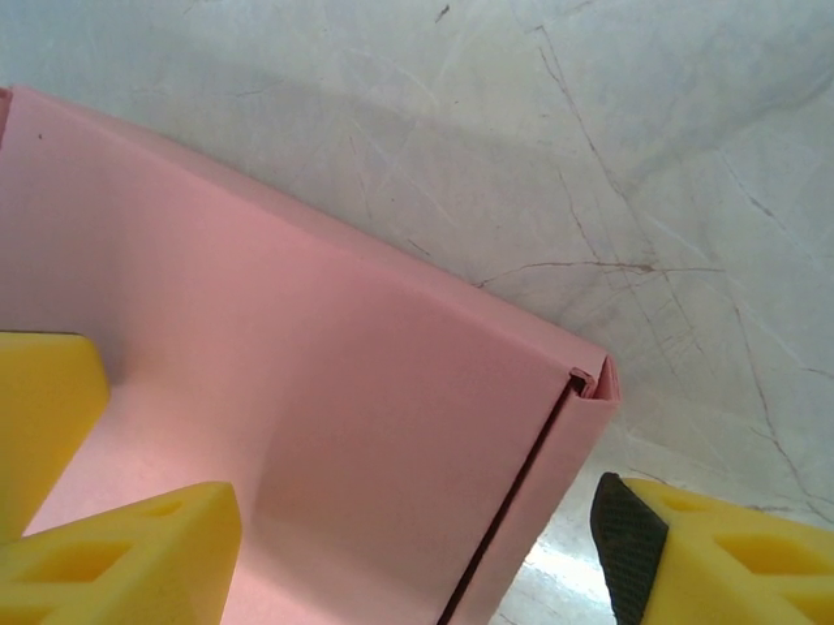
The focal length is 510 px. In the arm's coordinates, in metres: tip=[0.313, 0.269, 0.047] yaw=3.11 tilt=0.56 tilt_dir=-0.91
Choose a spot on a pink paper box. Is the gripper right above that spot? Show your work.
Pink paper box: at (400, 423)
Spot straight below the gripper: (419, 507)
Gap right in the picture ≈ -0.001 m
Gap up in the picture ≈ 0.016 m
Picture right, in the arm's axes = (cos(yaw), sin(yaw)) = (cos(3.11), sin(3.11)) = (-1.000, 0.032)
Picture up, in the arm's axes = (-sin(yaw), cos(yaw)) = (-0.032, -1.000)
Move = gap right × picture right + gap up × picture up = -0.001 × (-1.000, 0.032) + 0.016 × (-0.032, -1.000) = (0.000, -0.016) m
New position = tip + move = (0.313, 0.269) + (0.000, -0.016) = (0.313, 0.253) m
Distance to move = √(0.000² + (-0.016)²) = 0.016 m
Lined up (within 0.02 m)? 0.016 < 0.02, so yes
